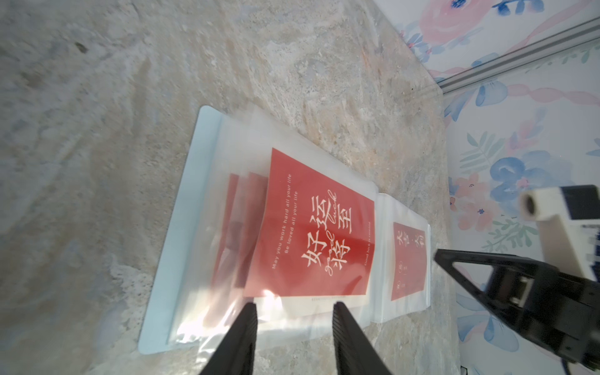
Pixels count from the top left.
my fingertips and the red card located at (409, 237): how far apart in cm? 29.0 cm.
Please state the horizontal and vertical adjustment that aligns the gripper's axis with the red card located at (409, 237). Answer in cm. 17.7 cm to the right / 11.9 cm down.
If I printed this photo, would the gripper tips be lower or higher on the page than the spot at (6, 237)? Lower.
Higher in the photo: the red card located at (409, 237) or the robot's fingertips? The red card located at (409, 237).
